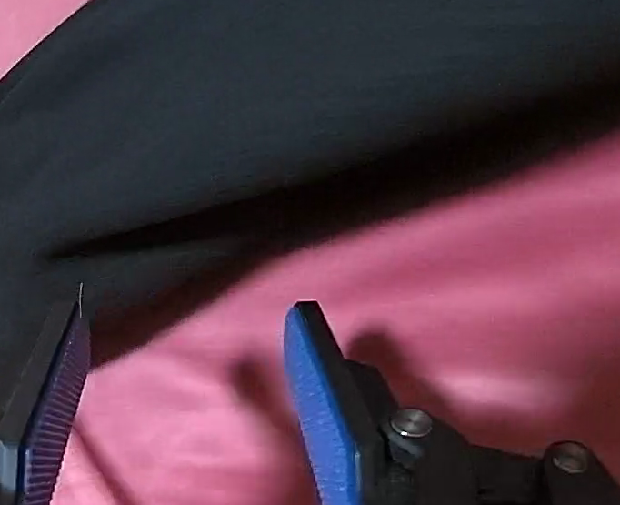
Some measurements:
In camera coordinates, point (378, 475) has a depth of 8.0 centimetres.
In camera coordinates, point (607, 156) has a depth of 12.4 centimetres.
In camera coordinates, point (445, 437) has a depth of 8.5 centimetres.
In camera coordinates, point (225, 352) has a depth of 16.9 centimetres.
